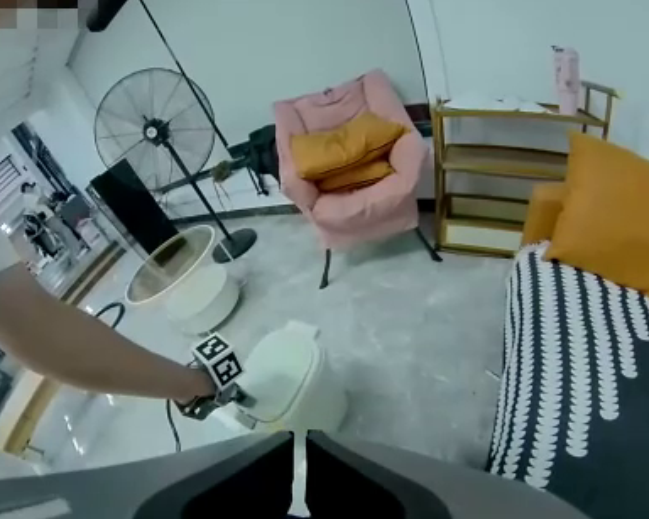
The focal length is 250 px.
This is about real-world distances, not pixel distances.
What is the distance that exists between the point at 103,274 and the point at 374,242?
12.002ft

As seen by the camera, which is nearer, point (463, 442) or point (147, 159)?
point (463, 442)

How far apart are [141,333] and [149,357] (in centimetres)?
169.3

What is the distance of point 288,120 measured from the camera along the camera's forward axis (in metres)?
1.32

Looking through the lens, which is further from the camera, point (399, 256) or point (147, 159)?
point (147, 159)

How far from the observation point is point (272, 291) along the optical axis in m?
1.47

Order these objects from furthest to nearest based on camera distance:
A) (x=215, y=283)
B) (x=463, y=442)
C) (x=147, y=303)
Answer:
1. (x=215, y=283)
2. (x=147, y=303)
3. (x=463, y=442)

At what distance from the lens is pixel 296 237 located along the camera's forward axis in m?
1.84

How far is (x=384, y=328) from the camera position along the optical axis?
106.5 centimetres

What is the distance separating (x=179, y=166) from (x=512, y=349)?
2.03 m

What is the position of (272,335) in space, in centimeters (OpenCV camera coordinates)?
(-15.0, 21.9, 71.1)

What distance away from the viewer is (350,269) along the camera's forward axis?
4.634 ft

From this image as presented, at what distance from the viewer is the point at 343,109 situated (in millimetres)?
1297

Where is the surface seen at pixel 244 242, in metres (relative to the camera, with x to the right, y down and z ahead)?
(-0.628, -0.144, 1.981)

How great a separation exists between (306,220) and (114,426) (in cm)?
192.0

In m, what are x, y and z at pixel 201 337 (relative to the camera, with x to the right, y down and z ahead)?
(-0.719, 0.439, 1.351)

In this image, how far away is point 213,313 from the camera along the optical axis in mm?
1284

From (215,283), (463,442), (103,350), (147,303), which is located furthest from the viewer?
(215,283)

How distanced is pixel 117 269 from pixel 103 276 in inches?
14.13

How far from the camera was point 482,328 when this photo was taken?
0.93 meters

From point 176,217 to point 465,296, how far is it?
3.11m

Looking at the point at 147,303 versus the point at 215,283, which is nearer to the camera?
the point at 147,303

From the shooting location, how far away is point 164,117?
54.09 inches
